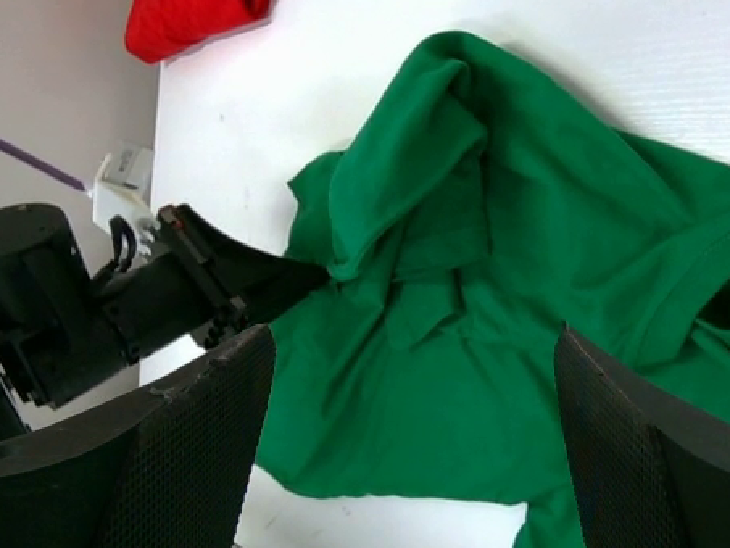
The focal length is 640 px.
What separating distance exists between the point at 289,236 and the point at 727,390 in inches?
14.37

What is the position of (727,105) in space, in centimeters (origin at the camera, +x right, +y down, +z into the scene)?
(17.9, -8.3, 29.2)

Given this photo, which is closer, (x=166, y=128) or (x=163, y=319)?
(x=163, y=319)

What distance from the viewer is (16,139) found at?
2.448ft

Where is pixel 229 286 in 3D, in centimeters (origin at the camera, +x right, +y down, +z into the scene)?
(-9.1, 0.8, 44.2)

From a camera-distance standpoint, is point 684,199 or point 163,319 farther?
point 163,319

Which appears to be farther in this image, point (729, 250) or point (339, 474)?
point (339, 474)

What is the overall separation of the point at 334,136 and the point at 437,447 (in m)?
0.261

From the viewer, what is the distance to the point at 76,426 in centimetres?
9.5

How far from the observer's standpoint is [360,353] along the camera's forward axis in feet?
1.581

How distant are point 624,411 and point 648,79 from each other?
0.941ft

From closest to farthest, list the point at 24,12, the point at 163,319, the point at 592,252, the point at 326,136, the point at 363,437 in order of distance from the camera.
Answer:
the point at 592,252 → the point at 163,319 → the point at 363,437 → the point at 326,136 → the point at 24,12

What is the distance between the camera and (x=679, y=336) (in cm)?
28.4

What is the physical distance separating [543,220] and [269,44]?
1.173 ft

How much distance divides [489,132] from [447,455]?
212 mm

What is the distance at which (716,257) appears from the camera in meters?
0.264

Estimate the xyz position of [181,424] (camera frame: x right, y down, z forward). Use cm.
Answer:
(-2.8, 2.3, 10.1)

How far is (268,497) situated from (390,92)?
0.390m

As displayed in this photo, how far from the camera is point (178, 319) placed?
0.433 metres

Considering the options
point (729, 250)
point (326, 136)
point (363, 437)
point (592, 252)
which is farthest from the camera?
point (326, 136)

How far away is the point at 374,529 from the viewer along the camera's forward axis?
477 mm

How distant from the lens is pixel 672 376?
307 mm

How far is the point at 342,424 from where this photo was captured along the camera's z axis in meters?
0.496
